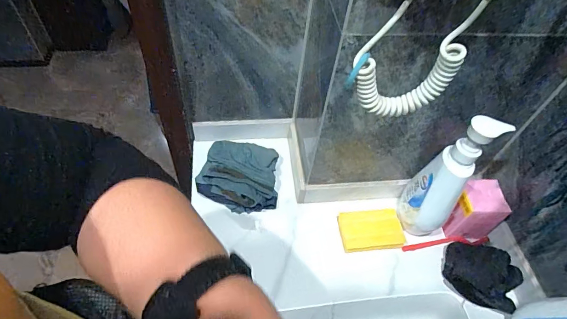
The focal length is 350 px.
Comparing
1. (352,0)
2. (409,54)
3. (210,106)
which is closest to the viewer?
(352,0)

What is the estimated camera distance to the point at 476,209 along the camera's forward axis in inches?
22.60

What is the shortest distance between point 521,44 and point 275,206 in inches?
17.30

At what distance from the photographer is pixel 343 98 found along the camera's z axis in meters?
0.470

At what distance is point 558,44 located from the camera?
0.447 m

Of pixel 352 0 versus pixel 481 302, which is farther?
pixel 481 302

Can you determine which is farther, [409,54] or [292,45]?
[292,45]

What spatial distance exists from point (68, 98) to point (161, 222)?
0.488 m

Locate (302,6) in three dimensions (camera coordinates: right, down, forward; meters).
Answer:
(0.028, -0.231, 0.533)

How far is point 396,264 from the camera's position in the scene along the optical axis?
0.605 m

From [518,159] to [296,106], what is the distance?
0.399 metres

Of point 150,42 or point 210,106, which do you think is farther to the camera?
point 210,106

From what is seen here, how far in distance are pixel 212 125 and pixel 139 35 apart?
216mm

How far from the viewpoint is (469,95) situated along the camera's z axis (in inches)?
19.86

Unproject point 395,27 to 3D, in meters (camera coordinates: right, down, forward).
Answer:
(0.126, -0.149, 0.398)

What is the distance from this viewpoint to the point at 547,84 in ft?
1.650

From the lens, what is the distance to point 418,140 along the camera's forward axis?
57.2 cm

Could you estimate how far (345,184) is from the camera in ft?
2.109

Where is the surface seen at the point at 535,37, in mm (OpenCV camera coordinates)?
(311, -150, 436)

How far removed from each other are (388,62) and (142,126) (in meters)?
0.483

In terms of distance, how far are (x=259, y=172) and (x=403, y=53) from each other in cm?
32.4

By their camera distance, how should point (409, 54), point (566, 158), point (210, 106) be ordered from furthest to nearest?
point (210, 106)
point (566, 158)
point (409, 54)

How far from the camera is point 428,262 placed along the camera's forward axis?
0.612 metres
